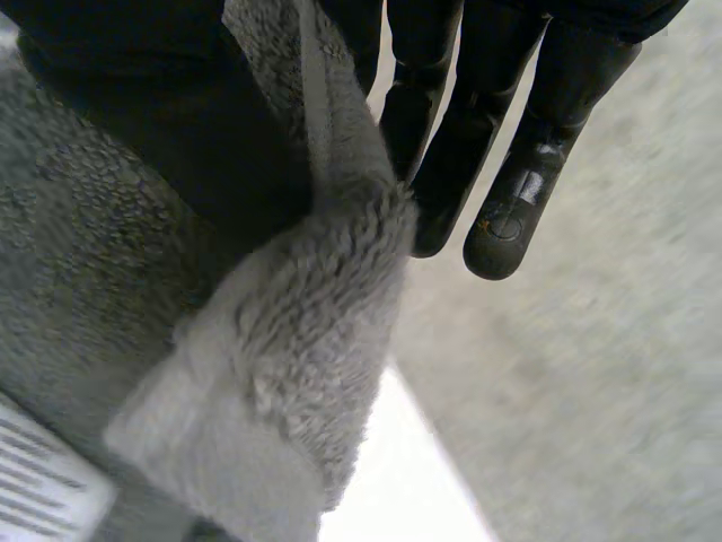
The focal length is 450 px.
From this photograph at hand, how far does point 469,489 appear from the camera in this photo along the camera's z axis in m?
0.587

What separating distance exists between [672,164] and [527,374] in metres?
0.291

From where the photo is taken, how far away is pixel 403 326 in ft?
2.039

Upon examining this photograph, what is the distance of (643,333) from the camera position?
0.503m

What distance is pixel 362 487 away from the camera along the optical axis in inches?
16.19

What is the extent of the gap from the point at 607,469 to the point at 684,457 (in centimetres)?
7.9

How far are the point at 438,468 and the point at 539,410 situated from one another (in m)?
0.146

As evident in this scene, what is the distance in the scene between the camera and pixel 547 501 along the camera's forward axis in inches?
21.59

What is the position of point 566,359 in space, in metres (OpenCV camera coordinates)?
(0.254, 0.112, 0.536)

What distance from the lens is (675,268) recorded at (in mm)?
489

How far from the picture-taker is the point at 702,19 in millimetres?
472

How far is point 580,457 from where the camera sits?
532 mm

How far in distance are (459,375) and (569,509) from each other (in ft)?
0.667

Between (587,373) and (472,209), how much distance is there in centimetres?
24.2

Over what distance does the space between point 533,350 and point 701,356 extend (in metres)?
0.173

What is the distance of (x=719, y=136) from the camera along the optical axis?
469 mm

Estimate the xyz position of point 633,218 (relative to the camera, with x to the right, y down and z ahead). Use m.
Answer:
(0.316, -0.056, 0.504)

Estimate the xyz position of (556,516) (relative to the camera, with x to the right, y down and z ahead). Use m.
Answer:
(0.247, 0.308, 0.544)
